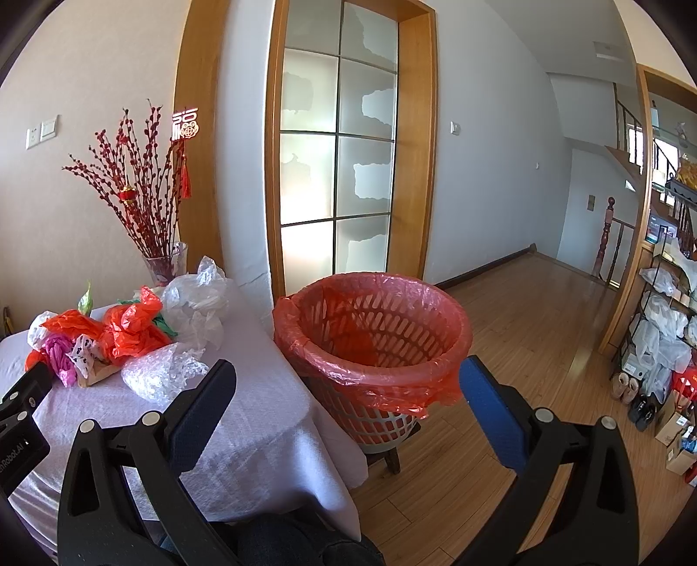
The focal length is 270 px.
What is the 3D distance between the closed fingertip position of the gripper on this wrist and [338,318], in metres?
0.396

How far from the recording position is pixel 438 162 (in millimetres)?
1511

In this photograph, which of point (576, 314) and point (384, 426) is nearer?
point (384, 426)

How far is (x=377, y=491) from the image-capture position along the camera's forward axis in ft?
2.269

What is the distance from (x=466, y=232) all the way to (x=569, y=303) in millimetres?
1305

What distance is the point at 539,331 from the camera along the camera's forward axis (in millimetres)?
1527

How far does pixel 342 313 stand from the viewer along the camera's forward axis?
20.69 inches

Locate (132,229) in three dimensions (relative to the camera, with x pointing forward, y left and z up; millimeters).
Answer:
(491, 526, 131)

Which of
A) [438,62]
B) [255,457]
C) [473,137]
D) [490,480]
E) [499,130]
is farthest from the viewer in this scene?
[499,130]

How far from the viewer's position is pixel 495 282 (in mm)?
2236

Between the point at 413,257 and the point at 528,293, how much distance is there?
1.295 meters

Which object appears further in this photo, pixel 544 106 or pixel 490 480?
pixel 544 106

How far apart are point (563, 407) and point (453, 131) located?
5.801ft

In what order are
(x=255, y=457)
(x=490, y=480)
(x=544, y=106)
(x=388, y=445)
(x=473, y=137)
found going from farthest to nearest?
(x=544, y=106), (x=473, y=137), (x=490, y=480), (x=388, y=445), (x=255, y=457)

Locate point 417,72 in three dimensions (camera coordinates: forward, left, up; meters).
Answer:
(1.266, -0.436, 1.326)

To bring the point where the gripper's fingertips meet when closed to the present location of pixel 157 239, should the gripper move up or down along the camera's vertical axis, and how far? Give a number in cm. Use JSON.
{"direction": "up", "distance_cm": 14.5}

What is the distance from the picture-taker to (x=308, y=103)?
1197 mm

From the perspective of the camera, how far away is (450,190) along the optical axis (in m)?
1.673

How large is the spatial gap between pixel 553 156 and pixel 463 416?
13.302ft

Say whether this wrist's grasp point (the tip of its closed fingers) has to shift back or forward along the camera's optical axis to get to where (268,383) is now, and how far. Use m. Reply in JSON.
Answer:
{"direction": "forward", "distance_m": 0.146}

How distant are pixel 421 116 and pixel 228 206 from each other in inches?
48.92

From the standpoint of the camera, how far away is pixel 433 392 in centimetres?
30.3

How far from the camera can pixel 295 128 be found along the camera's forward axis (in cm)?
122.4

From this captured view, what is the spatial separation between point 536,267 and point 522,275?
0.540 meters

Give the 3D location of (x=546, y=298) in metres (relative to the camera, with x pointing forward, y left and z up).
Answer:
(1.978, -1.820, -0.144)

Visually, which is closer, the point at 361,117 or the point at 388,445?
the point at 388,445

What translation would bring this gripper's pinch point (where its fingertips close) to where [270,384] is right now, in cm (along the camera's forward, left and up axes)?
(14.5, 8.7, -7.5)
